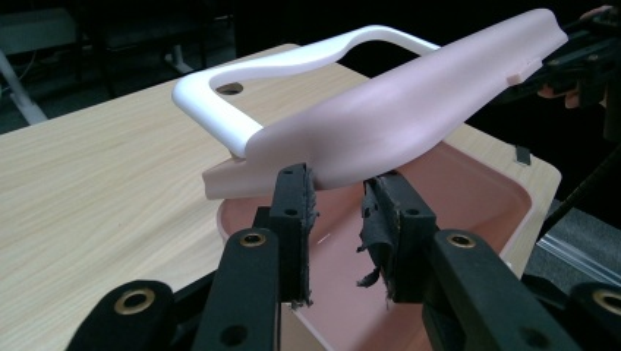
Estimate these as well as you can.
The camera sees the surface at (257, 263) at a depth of 0.063 m.
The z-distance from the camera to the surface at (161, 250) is 0.327 m.
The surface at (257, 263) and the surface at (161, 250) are 0.306 m apart.
